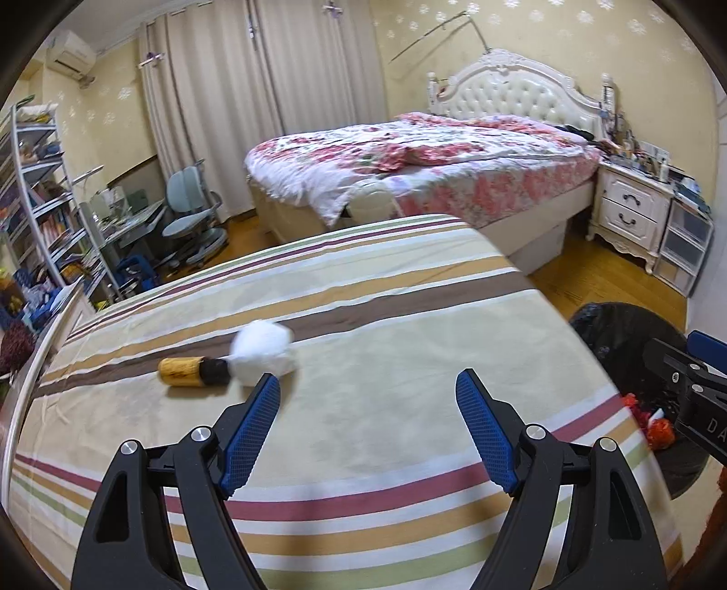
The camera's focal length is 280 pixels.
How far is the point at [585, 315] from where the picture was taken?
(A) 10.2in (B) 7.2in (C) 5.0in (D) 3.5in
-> (A) 10.2in
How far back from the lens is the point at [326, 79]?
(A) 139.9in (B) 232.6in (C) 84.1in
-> (C) 84.1in
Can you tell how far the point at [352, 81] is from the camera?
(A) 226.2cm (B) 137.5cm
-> (A) 226.2cm
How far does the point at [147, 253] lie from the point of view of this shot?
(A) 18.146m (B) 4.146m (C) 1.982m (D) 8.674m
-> (C) 1.982m
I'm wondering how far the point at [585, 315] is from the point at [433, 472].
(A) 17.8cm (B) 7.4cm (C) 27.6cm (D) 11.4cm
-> (C) 27.6cm
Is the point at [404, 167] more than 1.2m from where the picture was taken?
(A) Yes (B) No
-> (B) No
